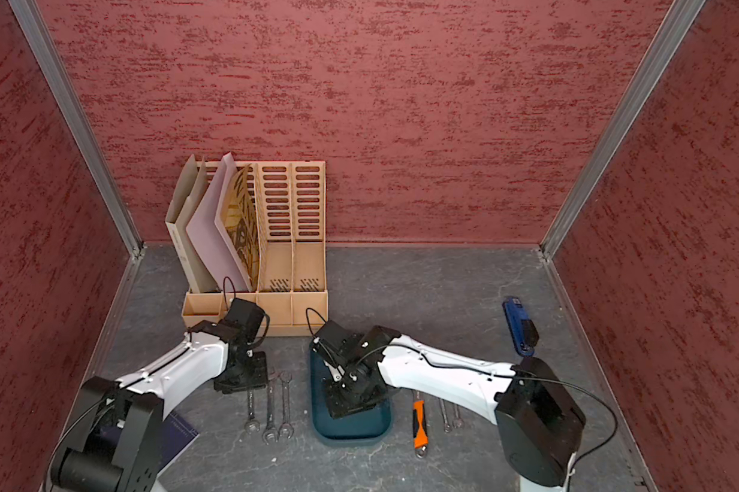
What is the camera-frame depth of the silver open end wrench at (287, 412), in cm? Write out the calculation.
Opposite edges: (287, 385), (287, 438)
Actual span ≈ 11.2 cm
Apparent span = 438 - 385 = 53 px
Focal length ≈ 430 px
Distance from the camera = focal length · actual span / apparent span = 430 · 11.2 / 53 = 90.9 cm
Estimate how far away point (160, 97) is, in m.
0.933
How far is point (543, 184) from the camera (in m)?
1.108
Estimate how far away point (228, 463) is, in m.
0.853
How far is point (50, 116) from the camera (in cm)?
89.1
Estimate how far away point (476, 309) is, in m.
1.102
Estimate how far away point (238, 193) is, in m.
1.000
